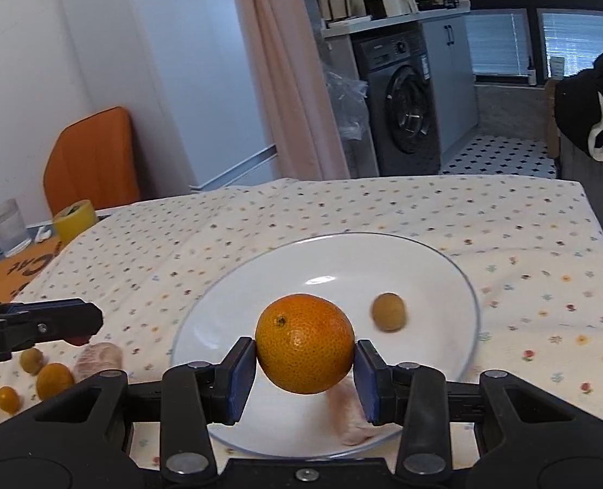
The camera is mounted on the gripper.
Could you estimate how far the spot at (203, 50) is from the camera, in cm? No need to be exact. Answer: 104
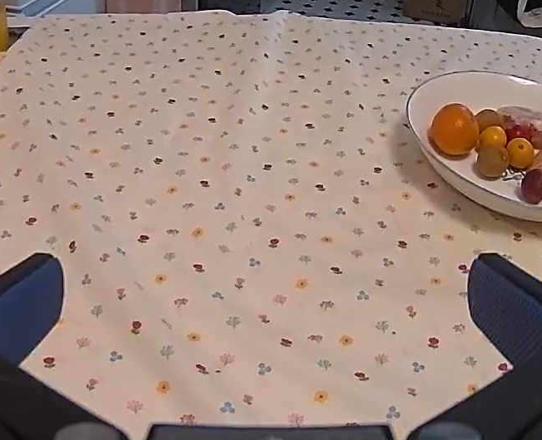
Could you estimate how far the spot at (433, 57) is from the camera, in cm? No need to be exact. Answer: 66
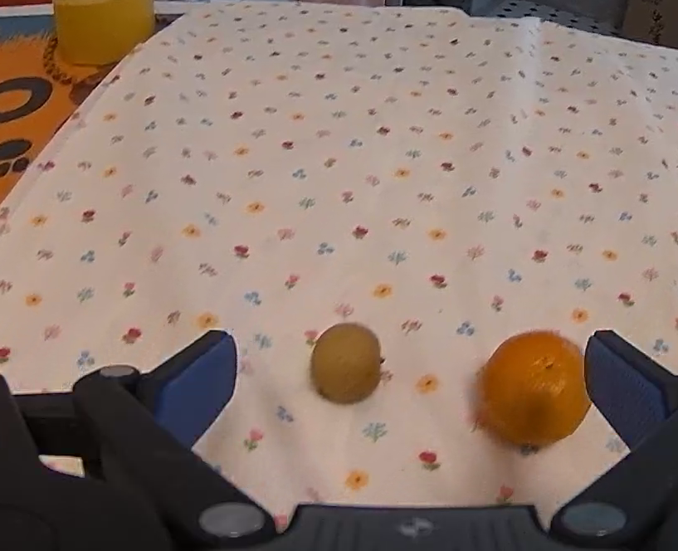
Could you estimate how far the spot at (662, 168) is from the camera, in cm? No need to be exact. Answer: 33
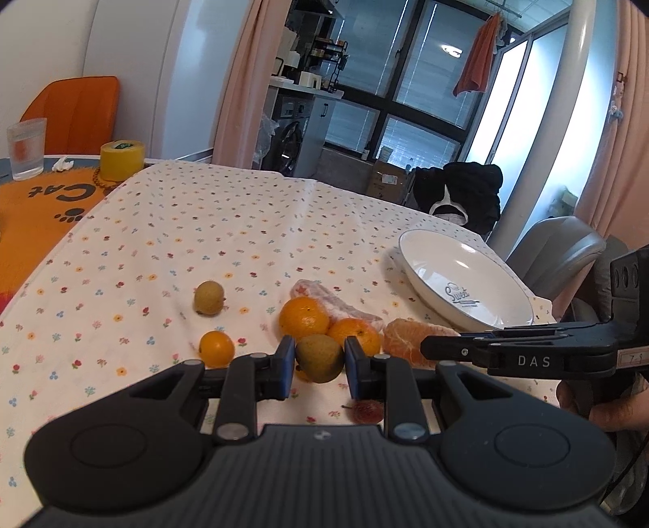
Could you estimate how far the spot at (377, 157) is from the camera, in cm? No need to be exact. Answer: 271
